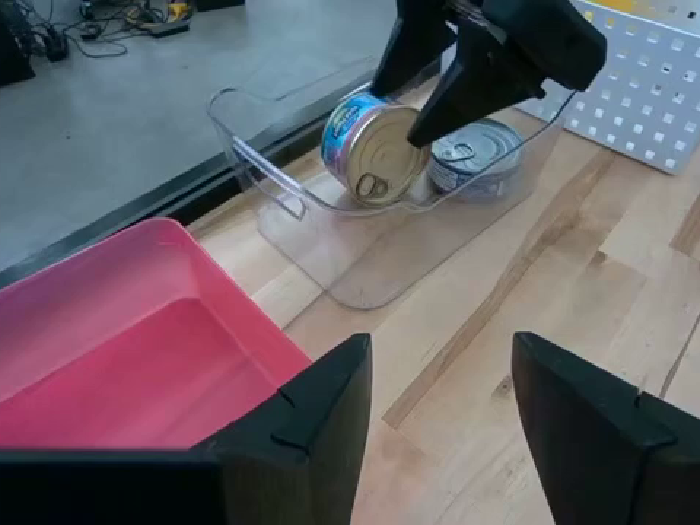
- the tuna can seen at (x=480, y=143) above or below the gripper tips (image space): above
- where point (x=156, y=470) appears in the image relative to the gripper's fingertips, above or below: below
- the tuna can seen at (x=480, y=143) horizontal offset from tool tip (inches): right: 2.2
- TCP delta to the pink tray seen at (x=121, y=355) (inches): left: 7.7, down: 4.1 and forward: 6.8
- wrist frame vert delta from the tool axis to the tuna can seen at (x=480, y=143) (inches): up: 0.6
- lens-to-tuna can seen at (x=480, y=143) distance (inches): 16.2
